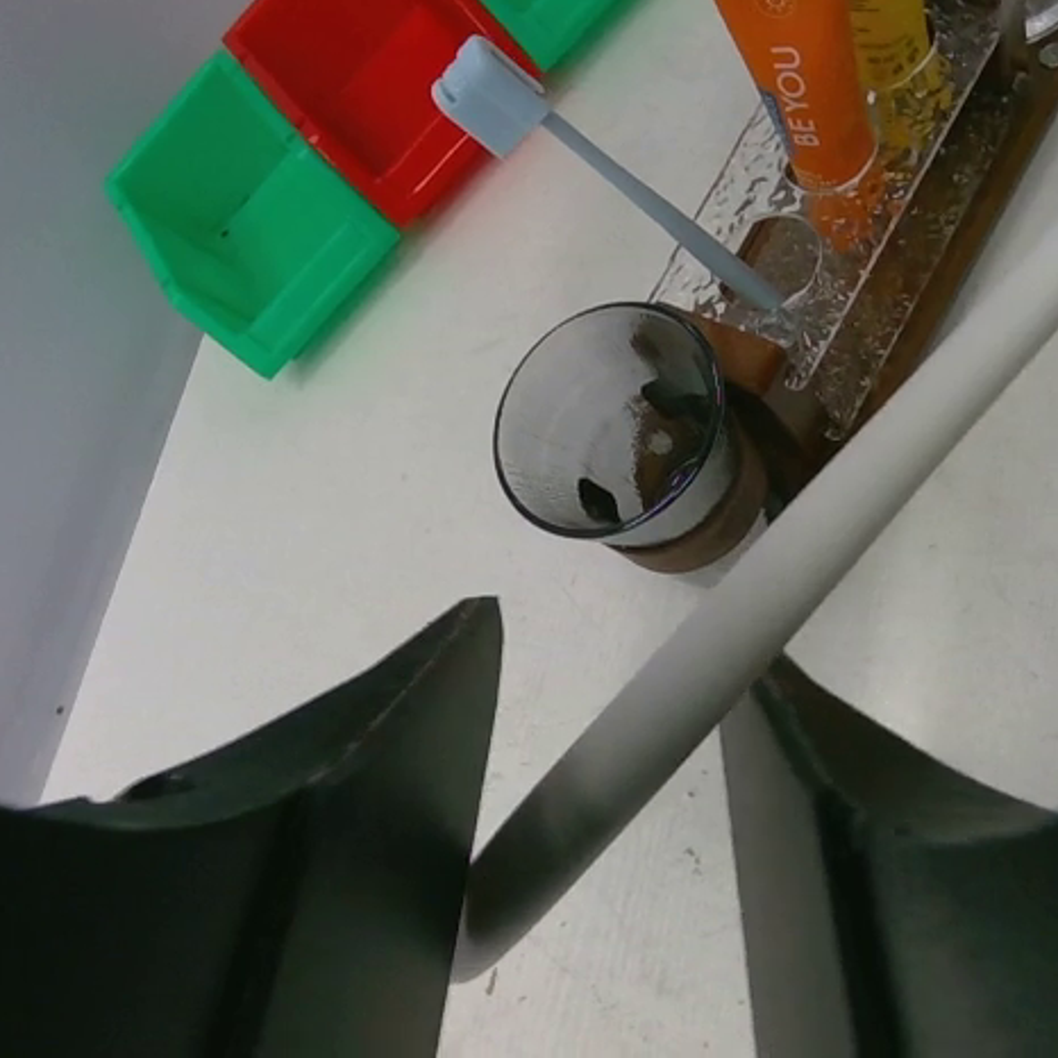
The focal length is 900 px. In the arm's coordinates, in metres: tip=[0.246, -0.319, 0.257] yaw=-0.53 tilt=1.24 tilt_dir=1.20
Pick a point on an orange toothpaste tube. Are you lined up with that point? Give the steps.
Orange toothpaste tube: at (788, 19)
Spot straight below the gripper: (884, 741)
Gap right in the picture: about 0.017 m, after correcting for the viewing angle (in raw pixels, the point is left of the landing spot)
Gap up in the picture: about 0.200 m
Picture right, in the arm's axes = (cos(yaw), sin(yaw)) = (cos(-0.53), sin(-0.53)) = (0.863, -0.506)
Picture up, in the arm's axes = (-sin(yaw), cos(yaw)) = (0.506, 0.863)
Move = gap right * picture right + gap up * picture up = 0.017 * (0.863, -0.506) + 0.200 * (0.506, 0.863) = (0.116, 0.164) m
Target = tip + move = (0.246, -0.319) + (0.116, 0.164) = (0.362, -0.155) m
Length of the move = sqrt(0.116^2 + 0.164^2) = 0.201 m
Lined up (within 0.02 m)? 0.201 >= 0.02, so no
